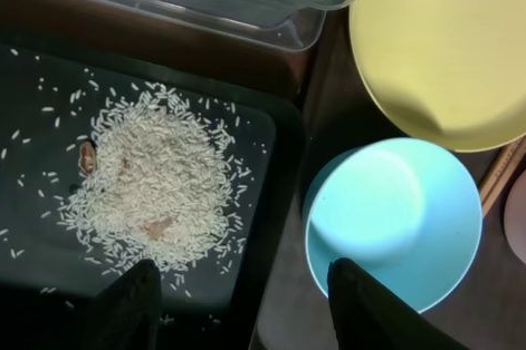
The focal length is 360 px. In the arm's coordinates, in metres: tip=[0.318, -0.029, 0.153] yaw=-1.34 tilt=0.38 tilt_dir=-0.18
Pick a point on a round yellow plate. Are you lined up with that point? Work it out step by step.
Round yellow plate: at (474, 16)
Where the gripper would land: (204, 174)
Gap right in the picture ≈ 0.196 m
Gap up in the picture ≈ 0.115 m
Picture right, in the arm's axes = (cos(yaw), sin(yaw)) = (cos(-1.34), sin(-1.34)) = (0.229, -0.973)
Picture up, in the arm's axes = (-sin(yaw), cos(yaw)) = (0.973, 0.229)
Move = gap right × picture right + gap up × picture up = 0.196 × (0.229, -0.973) + 0.115 × (0.973, 0.229) = (0.157, -0.164) m
New position = tip + move = (0.318, -0.029) + (0.157, -0.164) = (0.475, -0.193) m
Length of the move = √(0.157² + (-0.164)²) = 0.227 m
Lined up (within 0.02 m)? 0.227 ≥ 0.02, so no
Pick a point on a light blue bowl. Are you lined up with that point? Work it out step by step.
Light blue bowl: at (393, 206)
Where the gripper would land: (204, 174)
Gap right in the picture ≈ 0.142 m
Gap up in the picture ≈ -0.026 m
Picture right, in the arm's axes = (cos(yaw), sin(yaw)) = (cos(-1.34), sin(-1.34)) = (0.229, -0.973)
Picture up, in the arm's axes = (-sin(yaw), cos(yaw)) = (0.973, 0.229)
Move = gap right × picture right + gap up × picture up = 0.142 × (0.229, -0.973) + (-0.026) × (0.973, 0.229) = (0.007, -0.144) m
New position = tip + move = (0.318, -0.029) + (0.007, -0.144) = (0.325, -0.173) m
Length of the move = √(0.007² + (-0.144)²) = 0.144 m
Lined up (within 0.02 m)? 0.144 ≥ 0.02, so no
